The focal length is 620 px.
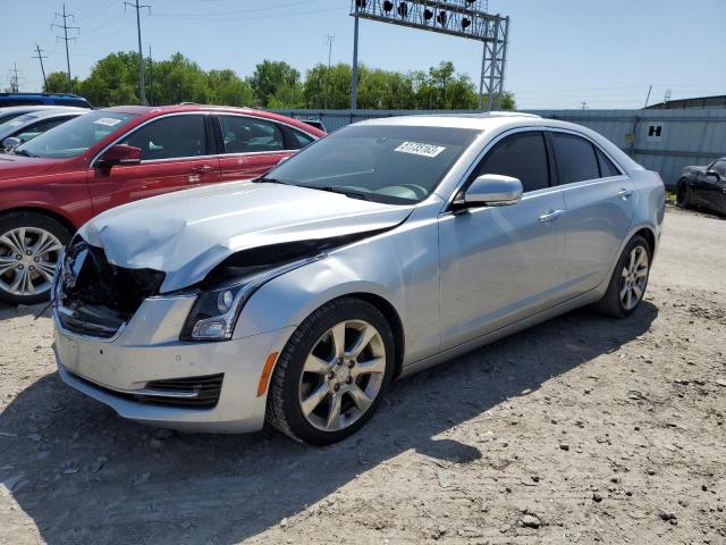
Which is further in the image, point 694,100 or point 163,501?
point 694,100

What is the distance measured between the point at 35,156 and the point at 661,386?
542cm

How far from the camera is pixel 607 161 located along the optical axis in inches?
193

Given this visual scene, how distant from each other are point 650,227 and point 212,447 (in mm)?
3961

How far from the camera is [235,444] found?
309 cm

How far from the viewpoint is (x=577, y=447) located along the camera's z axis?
3.19 meters

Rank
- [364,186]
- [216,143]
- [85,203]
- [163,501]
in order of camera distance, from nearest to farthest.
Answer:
[163,501], [364,186], [85,203], [216,143]

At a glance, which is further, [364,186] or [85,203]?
[85,203]

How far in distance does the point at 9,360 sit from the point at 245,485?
220 centimetres

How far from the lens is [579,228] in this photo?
432 centimetres

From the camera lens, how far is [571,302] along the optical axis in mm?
4535

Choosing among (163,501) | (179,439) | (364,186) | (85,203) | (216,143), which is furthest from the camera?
(216,143)

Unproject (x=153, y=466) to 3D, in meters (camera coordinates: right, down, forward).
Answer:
(-0.99, 0.91, 2.90)

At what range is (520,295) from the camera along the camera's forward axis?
3938mm

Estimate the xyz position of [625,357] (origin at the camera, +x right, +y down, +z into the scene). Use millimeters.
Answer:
(1896, 610, 4441)

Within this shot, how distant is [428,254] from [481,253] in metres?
0.44

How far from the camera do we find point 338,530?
97.8 inches

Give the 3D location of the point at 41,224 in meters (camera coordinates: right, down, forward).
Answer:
(-2.64, -0.40, 5.05)

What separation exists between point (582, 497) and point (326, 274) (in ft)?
5.05

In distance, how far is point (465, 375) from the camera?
4016 mm

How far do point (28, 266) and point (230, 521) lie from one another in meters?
3.52

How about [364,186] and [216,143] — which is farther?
[216,143]

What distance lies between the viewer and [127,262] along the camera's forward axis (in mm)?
2834
